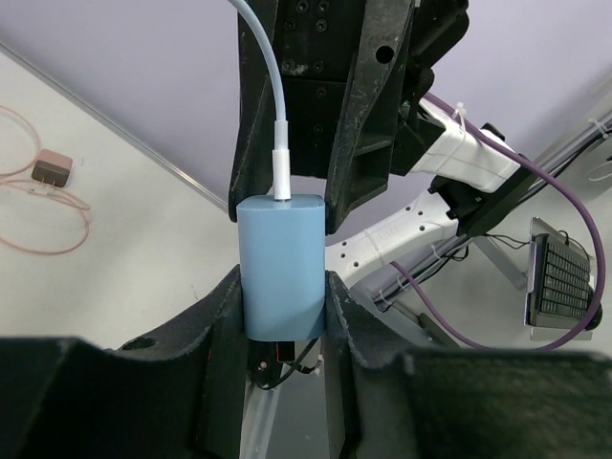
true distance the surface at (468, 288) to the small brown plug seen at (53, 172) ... 903 mm.
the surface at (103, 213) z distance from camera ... 550 mm.
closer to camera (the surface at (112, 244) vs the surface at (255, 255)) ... The surface at (255, 255).
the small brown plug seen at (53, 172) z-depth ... 511 mm.
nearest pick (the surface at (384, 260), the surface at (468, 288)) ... The surface at (384, 260).
